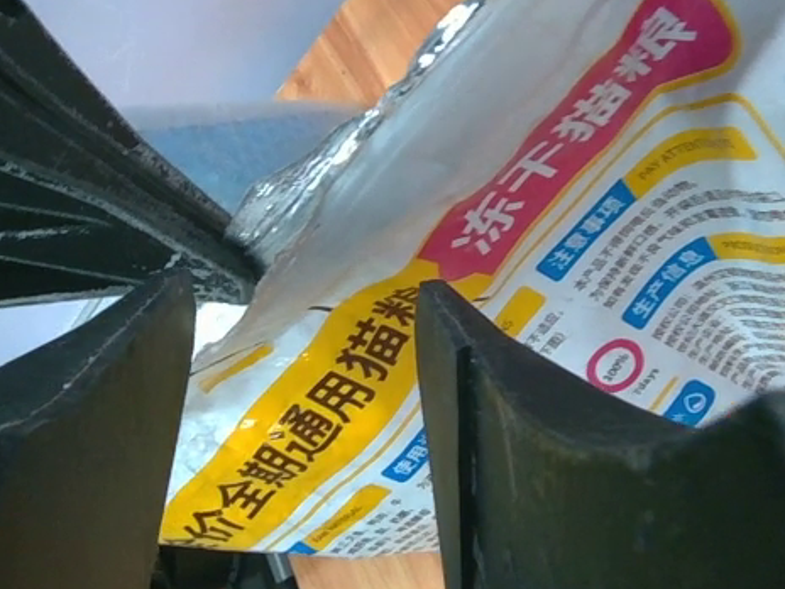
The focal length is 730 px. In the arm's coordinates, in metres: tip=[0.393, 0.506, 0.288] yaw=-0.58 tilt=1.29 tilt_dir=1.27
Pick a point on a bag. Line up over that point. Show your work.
Bag: pixel (636, 166)
Going straight down, the gripper lands at: (723, 357)
Error right in the picture ≈ 0.045 m, after correcting for the viewing angle (in raw pixels, the point is left of the landing spot)
Error up in the picture ≈ 0.032 m
Picture right, in the arm's axes = (cos(yaw), sin(yaw)) = (cos(-0.58), sin(-0.58)) = (0.836, -0.548)
Picture up, in the arm's axes = (-sin(yaw), cos(yaw)) = (0.548, 0.836)
Move = error right · picture right + error up · picture up = 0.045 · (0.836, -0.548) + 0.032 · (0.548, 0.836) = (0.055, 0.002) m
New position = tip + move = (0.393, 0.506) + (0.055, 0.002) = (0.448, 0.508) m
Distance to move = √(0.055² + 0.002²) = 0.055 m
Lined up to begin with (within 0.02 m)? 0.055 ≥ 0.02, so no
